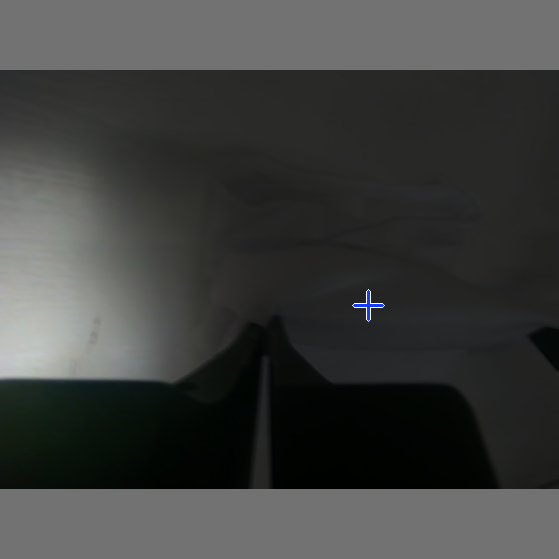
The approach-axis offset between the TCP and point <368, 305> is 3.8 cm.
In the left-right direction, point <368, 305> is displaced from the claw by 5.8 cm to the right.
